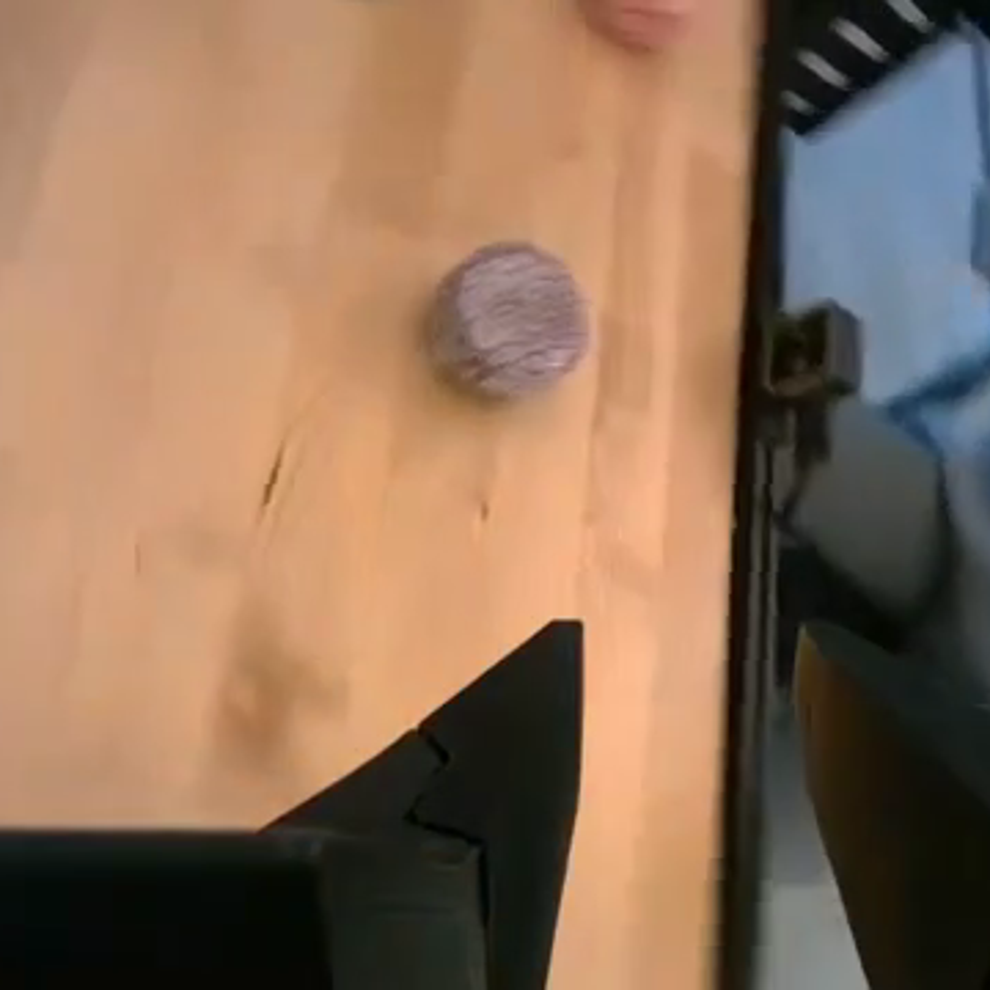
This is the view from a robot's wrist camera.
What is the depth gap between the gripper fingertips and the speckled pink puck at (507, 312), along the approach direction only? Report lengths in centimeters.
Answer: Around 27.4 centimeters to go.
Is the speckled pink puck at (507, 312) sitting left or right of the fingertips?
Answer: Left for the speckled pink puck at (507, 312).
